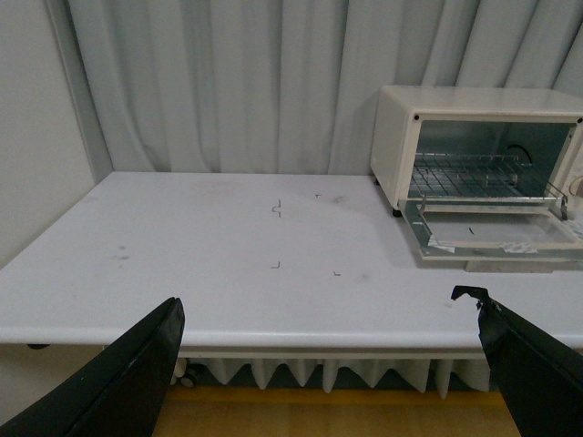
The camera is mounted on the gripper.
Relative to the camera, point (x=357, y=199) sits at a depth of 69.8 cm.
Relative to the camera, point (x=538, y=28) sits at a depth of 63.2 cm.
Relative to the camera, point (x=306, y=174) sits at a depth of 79.2 cm.
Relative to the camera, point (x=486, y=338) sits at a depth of 10.4 cm.
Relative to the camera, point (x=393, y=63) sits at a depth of 65.6 cm.
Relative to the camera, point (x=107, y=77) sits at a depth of 66.0 cm.
